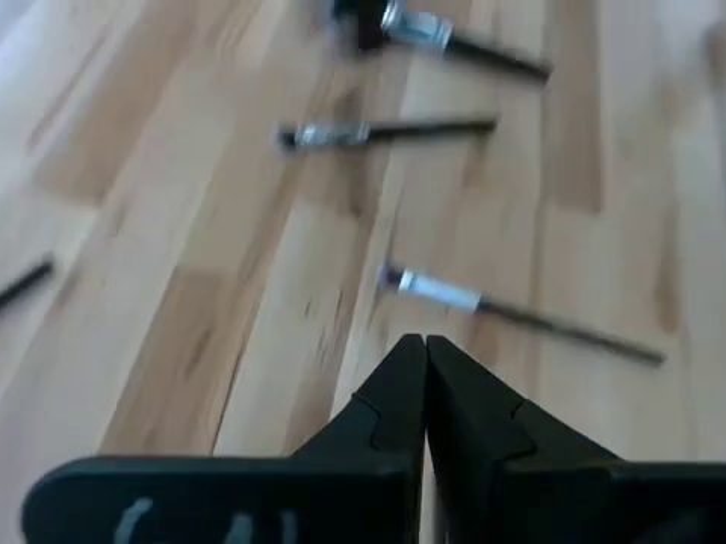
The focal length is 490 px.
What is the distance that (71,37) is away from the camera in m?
0.287

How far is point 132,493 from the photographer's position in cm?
3.5

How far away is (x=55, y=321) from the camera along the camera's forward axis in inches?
8.62

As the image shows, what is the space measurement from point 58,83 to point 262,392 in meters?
0.204

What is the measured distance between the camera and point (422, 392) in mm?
76

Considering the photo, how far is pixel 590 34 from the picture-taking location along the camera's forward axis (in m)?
0.354

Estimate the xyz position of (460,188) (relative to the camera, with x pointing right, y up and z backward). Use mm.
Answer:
(56, 48, -279)

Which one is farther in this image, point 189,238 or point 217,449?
point 189,238

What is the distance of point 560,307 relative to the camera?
254 mm

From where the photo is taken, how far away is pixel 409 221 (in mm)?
265

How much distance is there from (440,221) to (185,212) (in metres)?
0.133

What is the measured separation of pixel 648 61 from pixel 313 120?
0.843 ft

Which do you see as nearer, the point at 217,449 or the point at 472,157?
the point at 217,449

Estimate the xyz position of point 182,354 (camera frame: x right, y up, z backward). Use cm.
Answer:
(-8.0, -3.7, -22.0)

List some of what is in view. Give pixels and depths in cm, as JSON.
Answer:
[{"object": "silver-ferruled brush", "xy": [515, 315], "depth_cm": 24.7}]

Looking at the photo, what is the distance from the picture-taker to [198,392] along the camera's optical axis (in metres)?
0.214

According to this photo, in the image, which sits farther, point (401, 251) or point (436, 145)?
point (436, 145)

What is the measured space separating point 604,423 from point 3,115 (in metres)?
0.340
